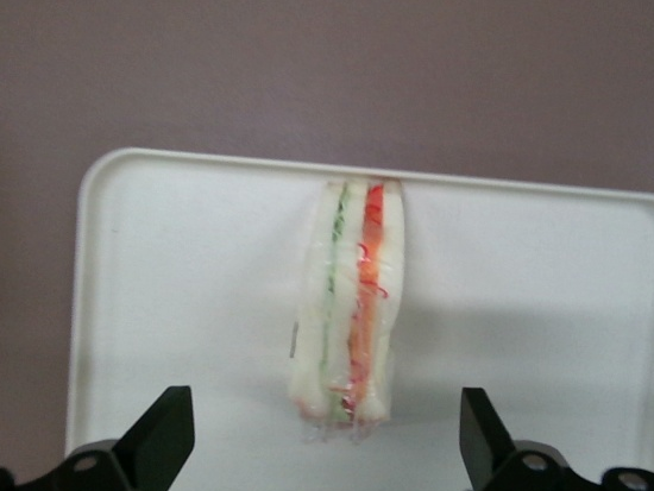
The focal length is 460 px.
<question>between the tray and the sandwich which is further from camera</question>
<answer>tray</answer>
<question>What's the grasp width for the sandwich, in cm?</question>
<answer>5.2</answer>
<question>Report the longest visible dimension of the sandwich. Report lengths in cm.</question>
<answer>14.1</answer>
